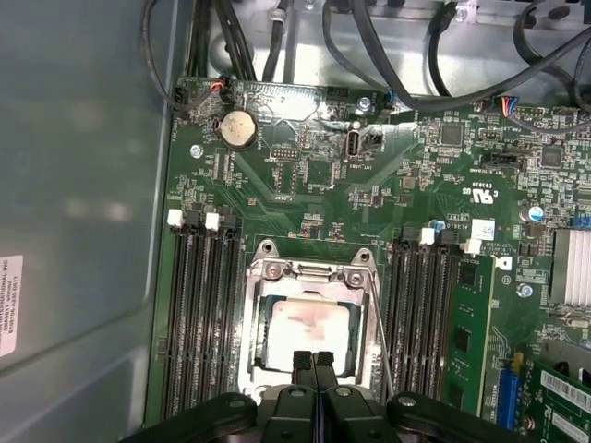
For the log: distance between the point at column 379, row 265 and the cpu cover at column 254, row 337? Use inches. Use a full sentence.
The direct distance between the point at column 379, row 265 and the cpu cover at column 254, row 337 works out to 3.2 inches.

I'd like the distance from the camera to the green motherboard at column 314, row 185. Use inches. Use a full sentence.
The range from the camera to the green motherboard at column 314, row 185 is 8.3 inches.

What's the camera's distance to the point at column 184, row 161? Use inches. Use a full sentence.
Along the camera's viewing axis, the point at column 184, row 161 is 8.4 inches out.

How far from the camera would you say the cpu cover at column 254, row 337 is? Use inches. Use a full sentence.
In this image, the depth of the cpu cover at column 254, row 337 is roughly 8.2 inches.

